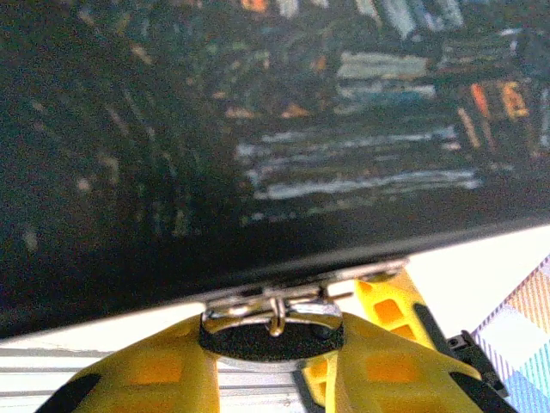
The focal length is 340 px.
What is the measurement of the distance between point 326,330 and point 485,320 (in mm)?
747

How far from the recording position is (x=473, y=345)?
7.14 inches

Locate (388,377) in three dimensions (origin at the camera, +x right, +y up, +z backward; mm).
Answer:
(25, -36, -70)

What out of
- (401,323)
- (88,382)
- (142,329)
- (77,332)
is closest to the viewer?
(88,382)

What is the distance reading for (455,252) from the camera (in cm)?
45.5

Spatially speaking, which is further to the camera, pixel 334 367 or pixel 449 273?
pixel 449 273

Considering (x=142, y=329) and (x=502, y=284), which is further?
(x=502, y=284)

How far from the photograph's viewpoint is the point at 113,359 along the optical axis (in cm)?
6.8

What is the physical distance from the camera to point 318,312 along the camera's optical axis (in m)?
0.08

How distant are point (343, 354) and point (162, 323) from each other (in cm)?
27.0

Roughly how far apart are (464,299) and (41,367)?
23.16 inches

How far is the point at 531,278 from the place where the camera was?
0.66 meters

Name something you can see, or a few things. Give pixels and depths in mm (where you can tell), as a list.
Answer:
- padlock (271,338): 77 mm
- dark printed box (259,129)

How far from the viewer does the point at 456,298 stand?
542 mm

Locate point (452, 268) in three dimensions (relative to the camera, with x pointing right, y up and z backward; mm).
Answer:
(260, -86, -477)

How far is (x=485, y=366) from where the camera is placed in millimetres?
169

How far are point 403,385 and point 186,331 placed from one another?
0.158 ft

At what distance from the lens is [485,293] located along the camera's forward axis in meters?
0.58
